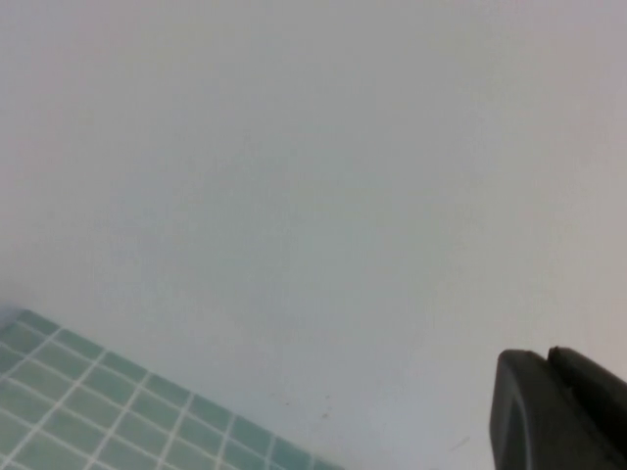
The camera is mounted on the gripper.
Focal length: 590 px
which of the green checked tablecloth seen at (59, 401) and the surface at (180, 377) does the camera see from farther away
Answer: The surface at (180, 377)
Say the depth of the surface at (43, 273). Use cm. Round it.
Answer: 61 cm
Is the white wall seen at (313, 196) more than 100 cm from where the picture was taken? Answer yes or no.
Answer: No
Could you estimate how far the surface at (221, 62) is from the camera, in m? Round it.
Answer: 0.55 m
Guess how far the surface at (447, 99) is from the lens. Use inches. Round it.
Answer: 21 in
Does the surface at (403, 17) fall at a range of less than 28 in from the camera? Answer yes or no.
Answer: Yes
